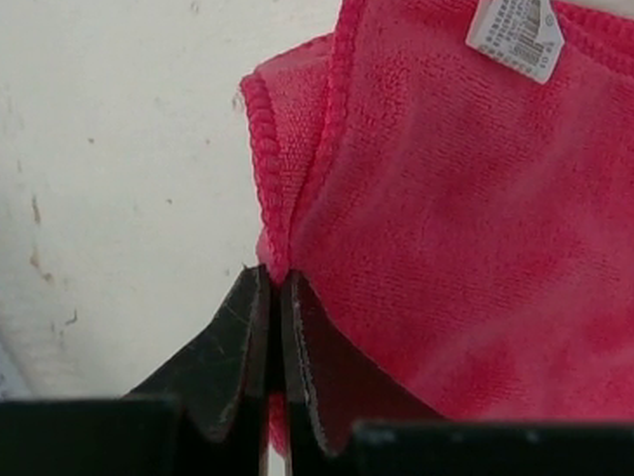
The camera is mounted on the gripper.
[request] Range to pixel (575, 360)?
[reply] About 25.4 centimeters.
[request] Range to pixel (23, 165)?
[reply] About 38.1 centimeters.
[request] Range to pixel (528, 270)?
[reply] About 24.0 centimeters.
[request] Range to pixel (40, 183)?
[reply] About 37.7 centimeters.
